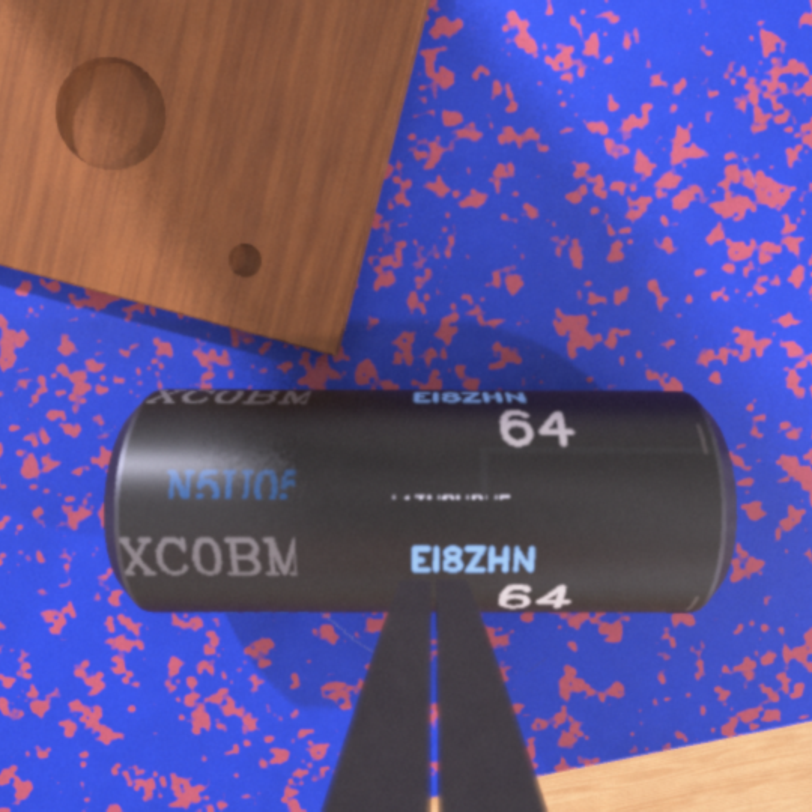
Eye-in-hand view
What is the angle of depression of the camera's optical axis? 85 deg
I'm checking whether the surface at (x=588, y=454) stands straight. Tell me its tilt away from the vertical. 56 deg
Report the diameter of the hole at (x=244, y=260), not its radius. 0.9 centimeters
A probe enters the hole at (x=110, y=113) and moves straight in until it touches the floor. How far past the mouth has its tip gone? 0.4 centimeters
